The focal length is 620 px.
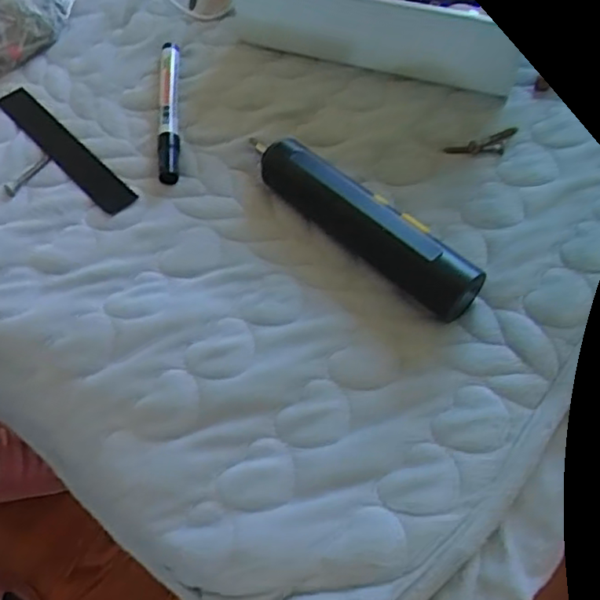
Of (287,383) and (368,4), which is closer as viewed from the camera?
(287,383)

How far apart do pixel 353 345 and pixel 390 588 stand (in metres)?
0.129

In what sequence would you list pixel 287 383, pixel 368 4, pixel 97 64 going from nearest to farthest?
pixel 287 383 < pixel 368 4 < pixel 97 64

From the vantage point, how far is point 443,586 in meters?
0.294

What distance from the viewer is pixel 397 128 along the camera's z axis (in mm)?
445

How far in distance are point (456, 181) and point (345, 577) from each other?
0.848ft

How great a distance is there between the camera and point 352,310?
1.219 feet

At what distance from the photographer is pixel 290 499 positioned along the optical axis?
31.7 centimetres

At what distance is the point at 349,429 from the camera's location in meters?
0.333

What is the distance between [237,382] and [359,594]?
124 mm

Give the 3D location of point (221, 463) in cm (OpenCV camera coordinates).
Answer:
(-4.1, 8.7, 32.7)

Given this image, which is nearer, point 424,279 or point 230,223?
point 424,279

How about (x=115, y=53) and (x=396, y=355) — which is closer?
(x=396, y=355)

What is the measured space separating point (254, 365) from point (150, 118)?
0.712ft

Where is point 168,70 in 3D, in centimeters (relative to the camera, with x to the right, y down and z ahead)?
(-10.1, -17.6, 47.2)

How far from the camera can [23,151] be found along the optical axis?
0.442 m

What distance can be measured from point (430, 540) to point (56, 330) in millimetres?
237

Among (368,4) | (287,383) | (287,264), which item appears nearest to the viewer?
(287,383)

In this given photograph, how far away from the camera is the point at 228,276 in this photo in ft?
1.256

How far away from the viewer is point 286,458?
327mm

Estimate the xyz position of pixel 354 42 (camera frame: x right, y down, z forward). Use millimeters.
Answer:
(41, -194, 464)

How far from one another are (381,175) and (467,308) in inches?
4.64

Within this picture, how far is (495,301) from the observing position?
1.199 feet
